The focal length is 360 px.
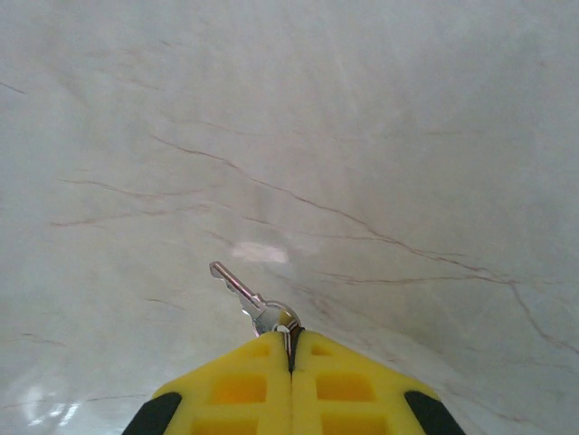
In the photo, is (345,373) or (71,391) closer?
(345,373)

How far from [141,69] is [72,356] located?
139mm

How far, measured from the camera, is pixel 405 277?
9.1 cm

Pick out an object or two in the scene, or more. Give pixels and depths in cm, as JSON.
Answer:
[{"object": "small silvery key", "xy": [242, 294], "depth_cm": 11.2}]

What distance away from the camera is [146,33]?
0.328 ft

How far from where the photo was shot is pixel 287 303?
0.108m

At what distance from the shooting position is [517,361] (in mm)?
86

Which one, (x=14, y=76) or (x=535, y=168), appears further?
(x=14, y=76)

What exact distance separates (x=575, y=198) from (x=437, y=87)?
3.6cm

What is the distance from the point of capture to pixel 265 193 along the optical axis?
100 mm

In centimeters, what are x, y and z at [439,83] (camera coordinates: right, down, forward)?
(3.3, -2.9, 7.6)

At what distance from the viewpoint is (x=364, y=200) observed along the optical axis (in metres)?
0.090

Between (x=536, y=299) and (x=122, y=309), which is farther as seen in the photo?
(x=122, y=309)

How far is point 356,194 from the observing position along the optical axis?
9.0cm

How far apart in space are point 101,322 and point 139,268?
0.040 meters

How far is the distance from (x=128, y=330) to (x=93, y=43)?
105mm

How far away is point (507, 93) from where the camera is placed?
71 mm

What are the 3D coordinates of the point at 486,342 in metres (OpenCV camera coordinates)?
(0.050, 0.031, 0.088)
